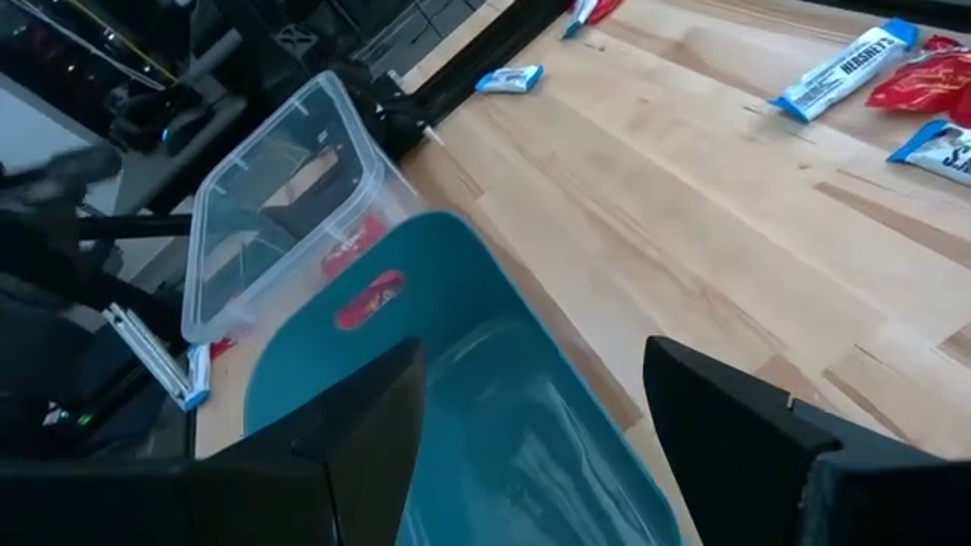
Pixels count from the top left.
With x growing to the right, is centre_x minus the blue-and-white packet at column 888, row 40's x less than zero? yes
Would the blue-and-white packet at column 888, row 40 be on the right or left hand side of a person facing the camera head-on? left
